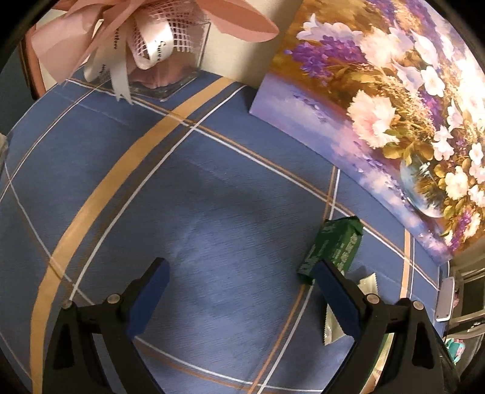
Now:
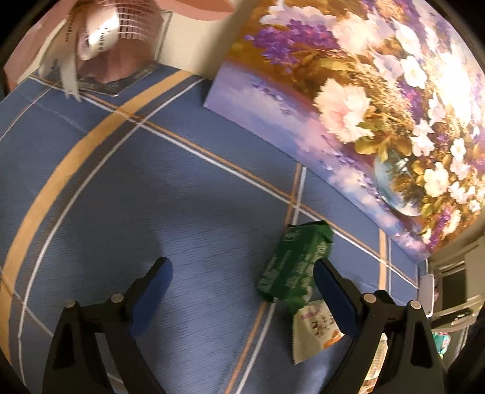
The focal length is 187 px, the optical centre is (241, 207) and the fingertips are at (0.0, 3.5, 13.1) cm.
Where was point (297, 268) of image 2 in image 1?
[333, 254]
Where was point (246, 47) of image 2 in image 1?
[286, 60]
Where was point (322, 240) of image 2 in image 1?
[354, 232]
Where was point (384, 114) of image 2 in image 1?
[408, 122]
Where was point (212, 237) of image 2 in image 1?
[263, 227]
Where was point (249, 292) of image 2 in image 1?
[292, 276]
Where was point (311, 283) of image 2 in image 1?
[344, 268]
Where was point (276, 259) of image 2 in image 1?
[315, 248]
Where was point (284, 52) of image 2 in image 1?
[320, 66]
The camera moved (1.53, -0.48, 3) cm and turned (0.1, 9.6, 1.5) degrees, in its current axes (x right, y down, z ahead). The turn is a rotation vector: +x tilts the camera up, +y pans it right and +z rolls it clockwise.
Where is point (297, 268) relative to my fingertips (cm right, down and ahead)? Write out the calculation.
Same point in image 1: (333, 254)
Lens distortion: too large to triangulate
Depth ≈ 12.7 cm
Right of the camera ≈ 4.0 cm
Down from the camera ≈ 4.4 cm
From the fingertips = (right, down, depth) - fingertips = (4.0, 4.4, 12.7) - (0.0, 3.5, 13.1) = (4.0, 0.9, -0.4) cm
Would the fingertips close on that exact spot? maybe
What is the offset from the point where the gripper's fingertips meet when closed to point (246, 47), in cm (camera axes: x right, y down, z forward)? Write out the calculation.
Same point in image 1: (286, 60)
Lens distortion: too large to triangulate
Depth ≈ 14.8 cm
Right of the camera ≈ 0.5 cm
Down from the camera ≈ -17.5 cm
From the fingertips = (right, down, depth) - fingertips = (0.5, -17.5, 14.8) - (0.0, 3.5, 13.1) = (0.5, -21.0, 1.7) cm
Would the fingertips close on that exact spot? no
